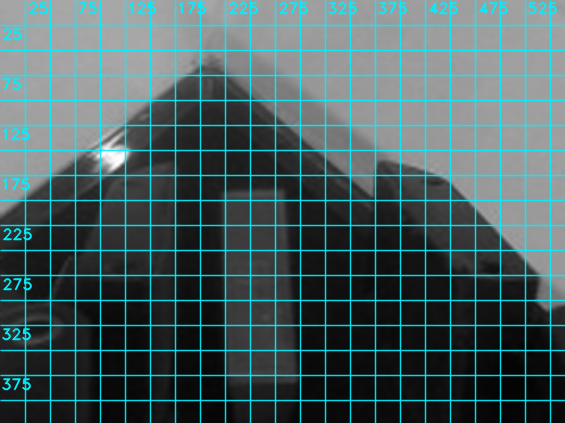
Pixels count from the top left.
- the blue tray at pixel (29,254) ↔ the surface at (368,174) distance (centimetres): 8.9
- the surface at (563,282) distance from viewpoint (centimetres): 16.9
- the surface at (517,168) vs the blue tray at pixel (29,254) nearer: blue tray at pixel (29,254)
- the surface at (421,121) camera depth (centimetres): 18.9
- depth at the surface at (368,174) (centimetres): 18.1
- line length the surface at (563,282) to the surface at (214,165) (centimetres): 8.8
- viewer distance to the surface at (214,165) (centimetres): 16.3
